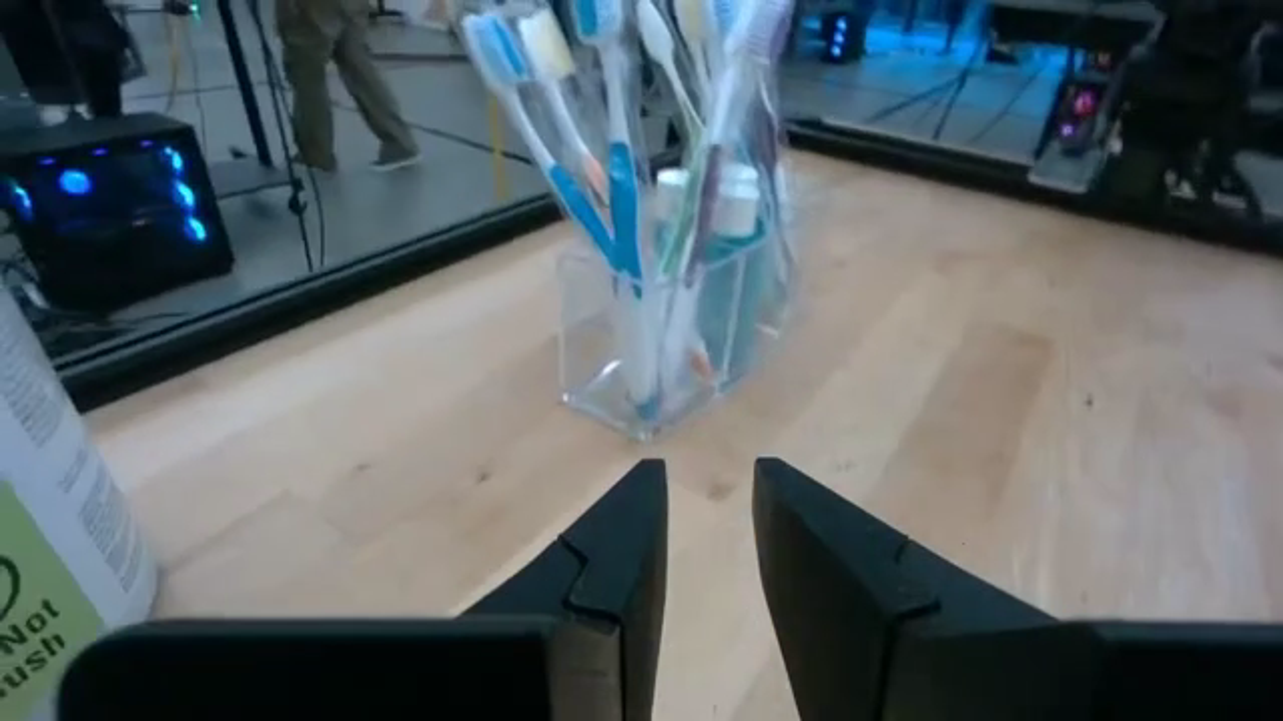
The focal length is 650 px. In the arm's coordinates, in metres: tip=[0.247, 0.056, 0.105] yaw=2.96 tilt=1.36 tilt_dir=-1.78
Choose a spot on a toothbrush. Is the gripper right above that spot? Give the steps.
Toothbrush: pixel (546, 41)
Spot straight below the gripper: below the image
Gap right in the image ≈ -0.054 m
Gap up in the image ≈ 0.204 m
Image right, in the arm's axes = (cos(yaw), sin(yaw)) = (cos(2.96), sin(2.96)) = (-0.984, 0.181)
Image up, in the arm's axes = (-sin(yaw), cos(yaw)) = (-0.181, -0.984)
Move = gap right × image right + gap up × image up = -0.054 × (-0.984, 0.181) + 0.204 × (-0.181, -0.984) = (0.016, -0.211) m
New position = tip + move = (0.247, 0.056) + (0.016, -0.211) = (0.263, -0.155) m
Length of the move = √(0.016² + (-0.211)²) = 0.212 m
Lined up (within 0.02 m)? 0.212 ≥ 0.02, so no
